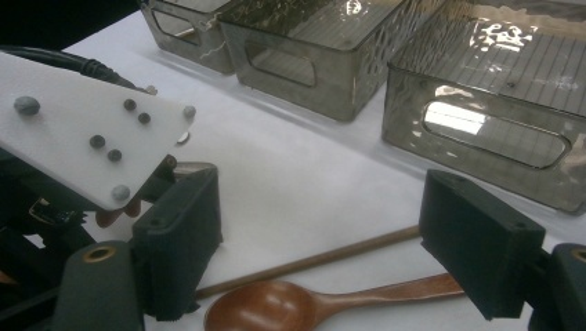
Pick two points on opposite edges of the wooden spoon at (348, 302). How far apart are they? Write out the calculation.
Actual size ≈ 12.9 cm
Endpoints: (209, 308), (426, 300)
Size in the image = √((426 − 209)² + (308 − 300)²) = 217 px
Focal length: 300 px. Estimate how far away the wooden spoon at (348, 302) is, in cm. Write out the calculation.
Distance from the camera = focal length × actual size / size in the image = 300 × 12.9 / 217 = 17.8 cm
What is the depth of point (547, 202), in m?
0.205
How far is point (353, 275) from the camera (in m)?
0.199
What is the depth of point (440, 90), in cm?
19.9
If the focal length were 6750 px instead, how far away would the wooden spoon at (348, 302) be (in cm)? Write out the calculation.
Distance from the camera = focal length × actual size / size in the image = 6750 × 12.9 / 217 = 401.3 cm
